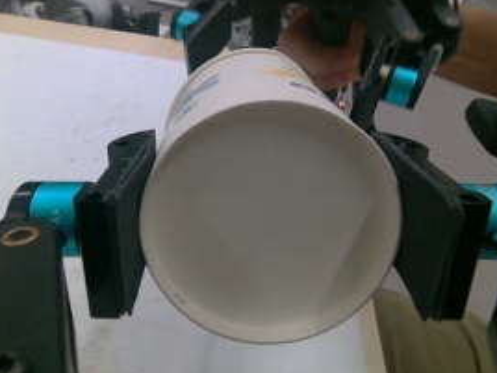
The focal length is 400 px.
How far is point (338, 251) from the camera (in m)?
0.085
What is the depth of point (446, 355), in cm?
31.8
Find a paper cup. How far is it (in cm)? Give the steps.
Location: (271, 219)
Opposite edges: (171, 299), (346, 120)
Span in the image = √((346 − 171)² + (299 − 120)²) = 250 px
Real span ≈ 5.2 cm
Distance = focal length × real span / span in the image = 400 × 5.2 / 250 = 8.3 cm
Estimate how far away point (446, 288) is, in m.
0.074
